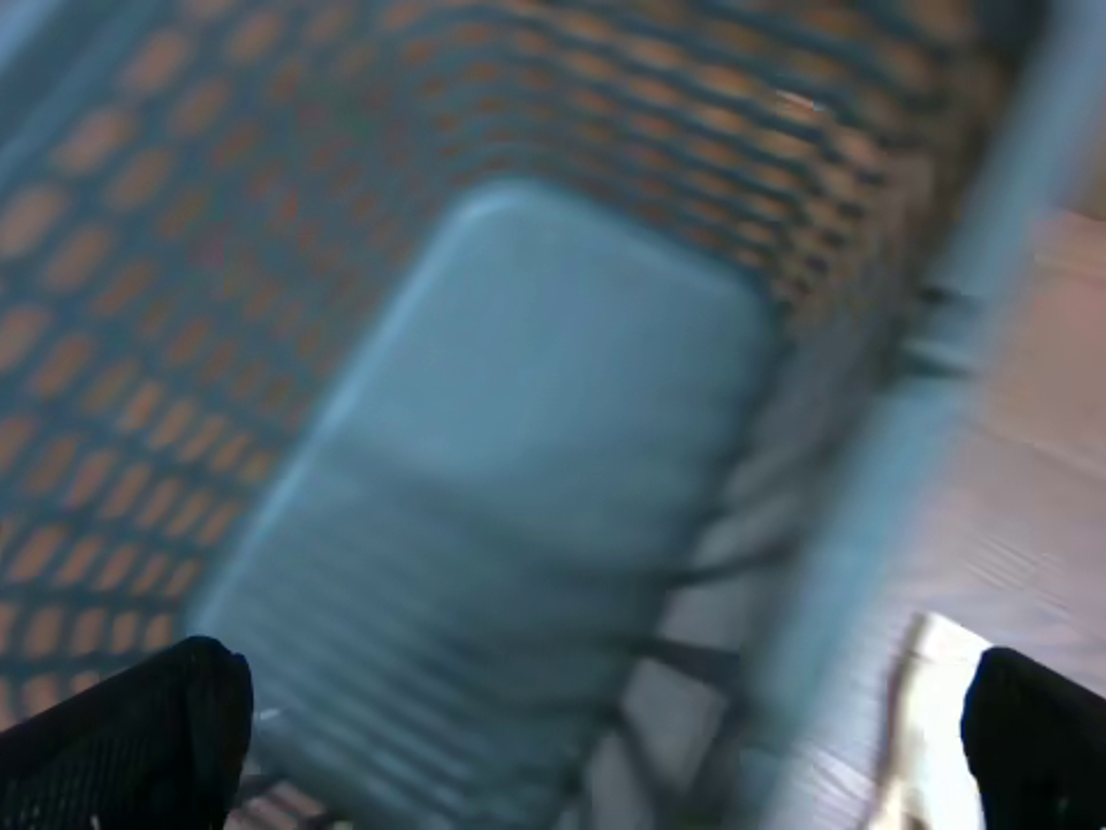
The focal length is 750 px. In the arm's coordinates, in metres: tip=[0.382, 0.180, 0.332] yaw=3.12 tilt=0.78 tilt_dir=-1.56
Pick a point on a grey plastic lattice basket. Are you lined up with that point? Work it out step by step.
Grey plastic lattice basket: at (425, 321)
Where the gripper would land if lowered straight down: (611, 673)
Error right in the image ≈ -0.111 m
Error up in the image ≈ 0.199 m
Image right, in the arm's axes = (cos(yaw), sin(yaw)) = (cos(3.12), sin(3.12)) = (-1.000, 0.022)
Image up, in the arm's axes = (-sin(yaw), cos(yaw)) = (-0.022, -1.000)
Move = error right * image right + error up * image up = -0.111 * (-1.000, 0.022) + 0.199 * (-0.022, -1.000) = (0.107, -0.201) m
Goal = tip + move = (0.382, 0.180) + (0.107, -0.201) = (0.489, -0.021) m
Distance to move = sqrt(0.107^2 + (-0.201)^2) = 0.228 m
Lined up (within 0.02 m)? 0.228 >= 0.02, so no
